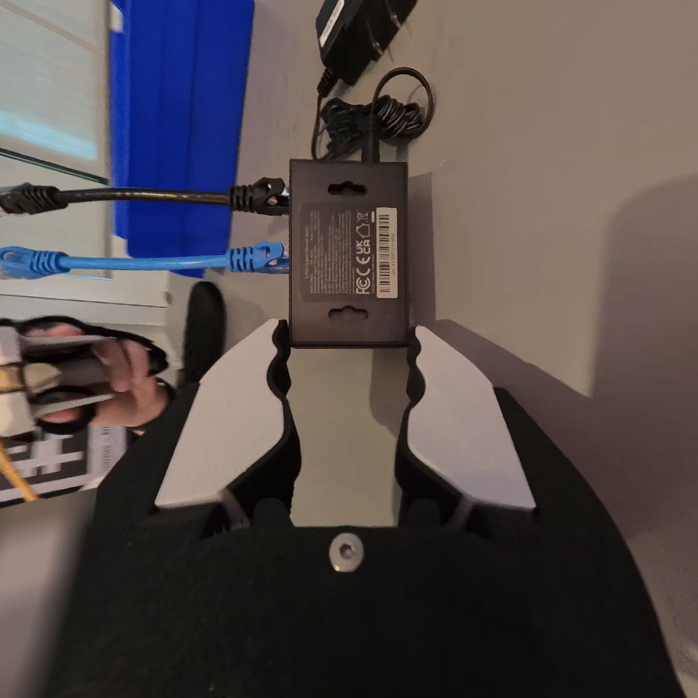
the spot at (144, 231) distance to camera	295 mm
the spot at (43, 150) to the spot at (144, 231) dist	2702 mm
the spot at (43, 150) camera depth	1924 mm
the spot at (223, 75) depth from viewpoint	296 mm
the spot at (692, 668)-the spot at (12, 446) closer to camera	The spot at (692, 668)
the spot at (627, 517) distance from lens	94 mm
dist the spot at (692, 668) to the spot at (223, 75)	481 mm
measured depth of the spot at (10, 426)	171 mm
